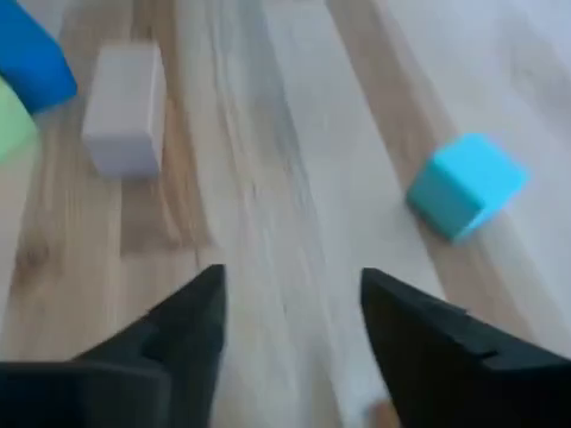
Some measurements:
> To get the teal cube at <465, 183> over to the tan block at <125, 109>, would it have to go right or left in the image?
Left.
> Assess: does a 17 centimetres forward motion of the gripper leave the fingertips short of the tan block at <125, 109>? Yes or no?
No.
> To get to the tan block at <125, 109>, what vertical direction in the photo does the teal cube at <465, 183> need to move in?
Up.
